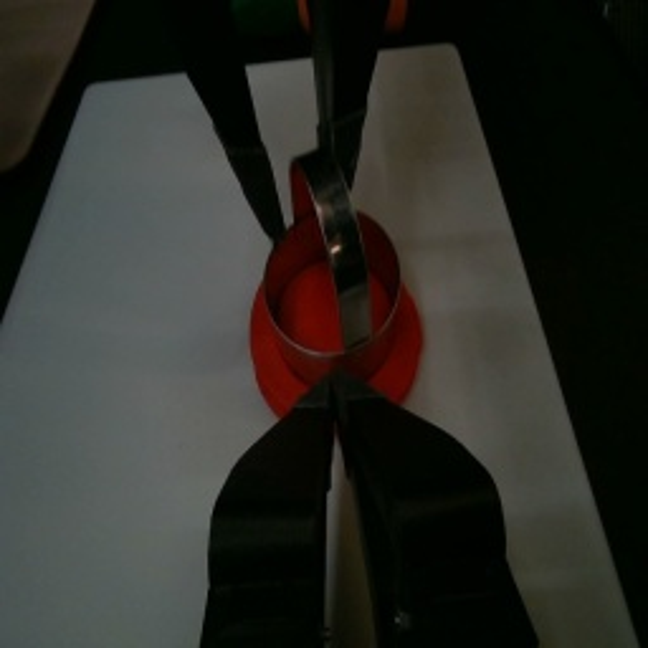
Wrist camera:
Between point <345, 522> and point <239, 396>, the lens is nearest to point <345, 522>.
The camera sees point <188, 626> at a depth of 5.4 inches.
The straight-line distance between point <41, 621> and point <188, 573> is 2.1 inches.
